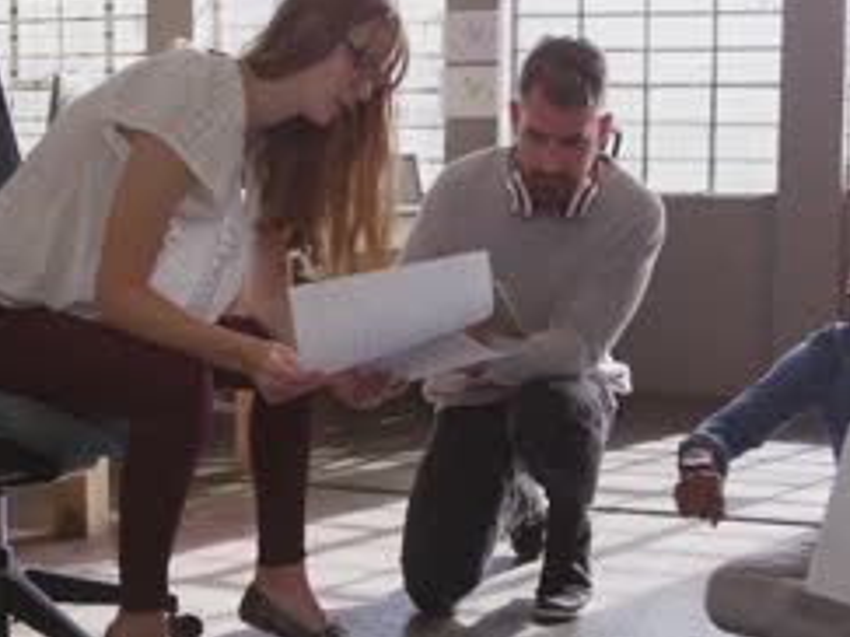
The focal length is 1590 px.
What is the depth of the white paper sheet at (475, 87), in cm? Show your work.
Opposite edges: (443, 90), (499, 90)
Real size ≈ 21.6 cm
Apparent size = 499 − 443 = 56 px
Depth = focal length × real size / apparent size = 1590 × 21.6 / 56 = 613.3 cm
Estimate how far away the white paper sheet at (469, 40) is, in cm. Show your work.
Opposite edges: (444, 37), (499, 37)
Real size ≈ 21.1 cm
Apparent size = 499 − 444 = 55 px
Depth = focal length × real size / apparent size = 1590 × 21.1 / 55 = 610.0 cm
